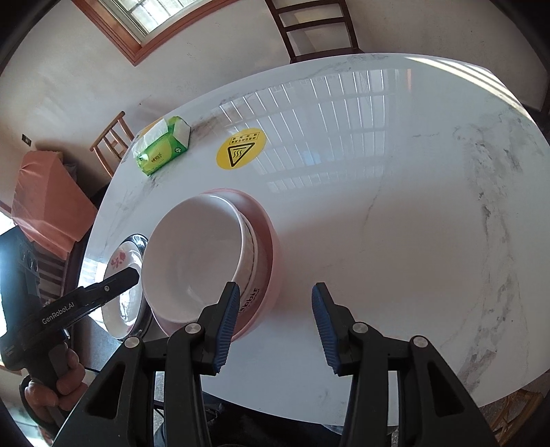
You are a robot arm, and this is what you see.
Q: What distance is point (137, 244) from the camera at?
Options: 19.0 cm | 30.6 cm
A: 30.6 cm
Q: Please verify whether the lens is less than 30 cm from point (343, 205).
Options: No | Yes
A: Yes
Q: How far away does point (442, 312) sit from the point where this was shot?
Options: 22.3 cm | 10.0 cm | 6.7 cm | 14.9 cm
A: 14.9 cm
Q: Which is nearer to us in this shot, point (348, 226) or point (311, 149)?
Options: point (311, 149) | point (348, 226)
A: point (348, 226)
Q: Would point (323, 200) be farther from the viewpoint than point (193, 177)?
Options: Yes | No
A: No
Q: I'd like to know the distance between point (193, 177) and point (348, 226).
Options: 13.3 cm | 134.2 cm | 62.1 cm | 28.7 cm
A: 28.7 cm
